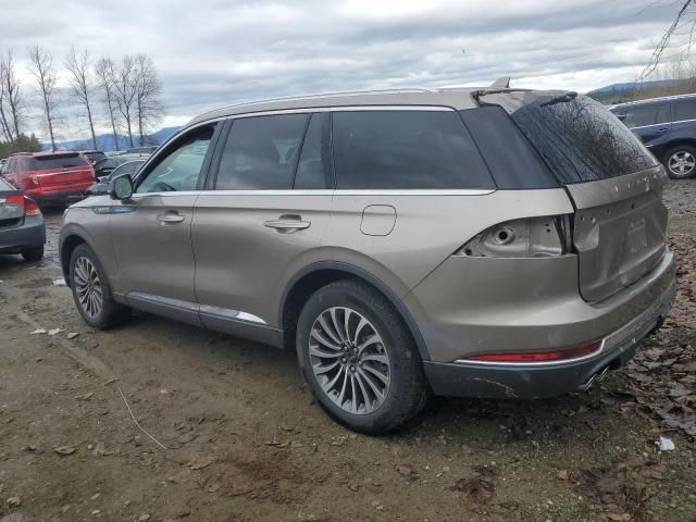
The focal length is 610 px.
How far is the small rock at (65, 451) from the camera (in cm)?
344.2
